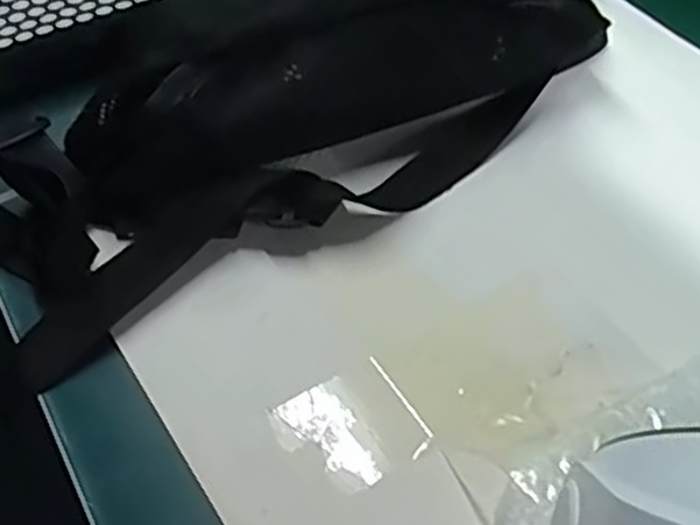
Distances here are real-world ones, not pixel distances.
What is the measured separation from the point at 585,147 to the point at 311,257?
0.152 m

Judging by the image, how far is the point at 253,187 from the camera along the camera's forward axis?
36.4 centimetres

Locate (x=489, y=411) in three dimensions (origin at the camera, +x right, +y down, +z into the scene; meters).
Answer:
(0.053, 0.057, 0.324)

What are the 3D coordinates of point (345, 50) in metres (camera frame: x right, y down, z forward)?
(-0.002, -0.104, 0.391)

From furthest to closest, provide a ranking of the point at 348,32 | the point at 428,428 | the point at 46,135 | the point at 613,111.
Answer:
the point at 613,111
the point at 348,32
the point at 46,135
the point at 428,428

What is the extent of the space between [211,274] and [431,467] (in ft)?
0.409

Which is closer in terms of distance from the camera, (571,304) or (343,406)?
(343,406)

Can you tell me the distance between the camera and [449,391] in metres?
0.329

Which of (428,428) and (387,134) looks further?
(387,134)

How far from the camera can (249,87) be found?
366 millimetres

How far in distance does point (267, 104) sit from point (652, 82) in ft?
0.689

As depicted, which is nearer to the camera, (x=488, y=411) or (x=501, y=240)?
(x=488, y=411)

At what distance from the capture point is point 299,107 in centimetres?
38.9

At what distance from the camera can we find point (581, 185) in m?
0.398

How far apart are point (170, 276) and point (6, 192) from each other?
106 millimetres

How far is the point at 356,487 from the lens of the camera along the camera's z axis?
30.7cm

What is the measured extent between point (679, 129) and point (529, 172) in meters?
0.086

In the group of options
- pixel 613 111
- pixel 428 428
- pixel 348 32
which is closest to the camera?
pixel 428 428

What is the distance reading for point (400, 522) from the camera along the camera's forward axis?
29.9 cm

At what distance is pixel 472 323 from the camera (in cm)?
35.0

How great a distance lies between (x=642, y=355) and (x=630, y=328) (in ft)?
0.041

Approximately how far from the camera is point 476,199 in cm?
39.2

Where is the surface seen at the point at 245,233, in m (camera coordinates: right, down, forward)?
(-0.048, -0.013, 0.367)
